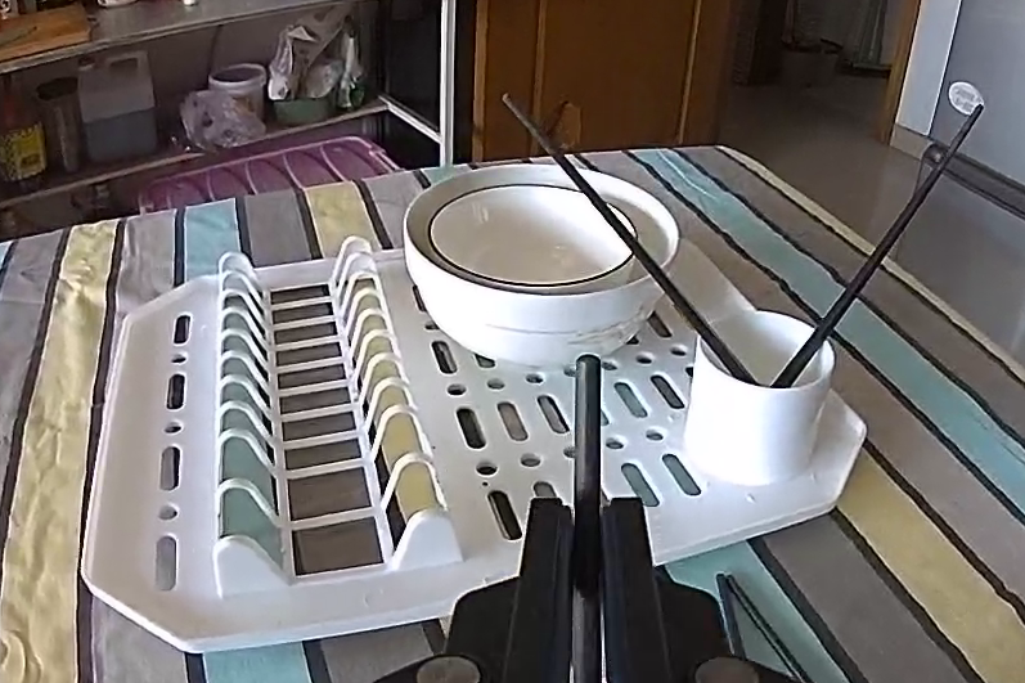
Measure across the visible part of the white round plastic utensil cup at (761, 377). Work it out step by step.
True size ≈ 9.0 cm
Endpoints: (742, 484), (773, 313)
Apparent size = √((773 - 742)² + (484 - 313)²) = 174 px
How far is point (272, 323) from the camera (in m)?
0.465
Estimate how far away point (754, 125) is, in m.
2.972
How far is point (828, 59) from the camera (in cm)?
356.4
